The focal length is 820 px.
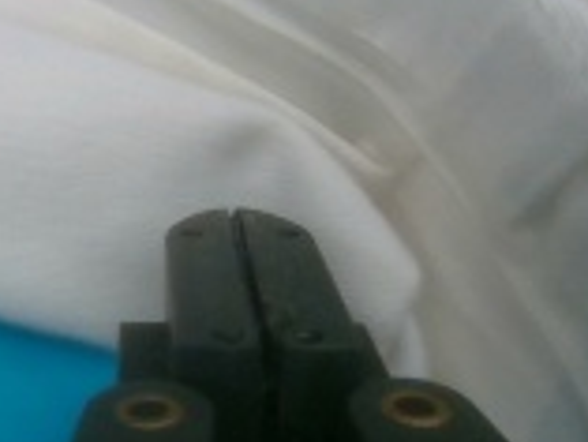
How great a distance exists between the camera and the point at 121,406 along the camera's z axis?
0.069 meters

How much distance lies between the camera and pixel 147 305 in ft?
0.365

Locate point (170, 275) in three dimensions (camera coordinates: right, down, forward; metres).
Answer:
(-0.014, 0.006, 0.090)

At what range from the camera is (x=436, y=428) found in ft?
0.228

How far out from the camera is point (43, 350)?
97mm

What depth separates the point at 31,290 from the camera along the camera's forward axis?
0.330ft

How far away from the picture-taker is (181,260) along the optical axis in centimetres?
9.3

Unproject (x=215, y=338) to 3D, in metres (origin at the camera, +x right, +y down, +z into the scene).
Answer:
(-0.008, 0.011, 0.078)

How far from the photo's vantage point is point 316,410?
0.256 feet

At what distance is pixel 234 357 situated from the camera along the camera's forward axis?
7.7 centimetres

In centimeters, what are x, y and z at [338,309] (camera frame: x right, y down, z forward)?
(0.4, 0.9, 8.5)

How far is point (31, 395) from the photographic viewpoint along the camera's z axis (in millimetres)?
92
